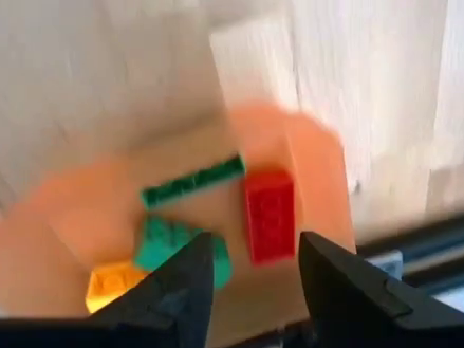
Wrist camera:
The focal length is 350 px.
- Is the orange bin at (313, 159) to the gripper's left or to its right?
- Pretty sure it's right.
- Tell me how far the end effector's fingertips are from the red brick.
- About 11.5 centimeters.
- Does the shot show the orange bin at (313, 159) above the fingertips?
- Yes.
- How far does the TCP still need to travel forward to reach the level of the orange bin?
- 13.4 centimeters forward.
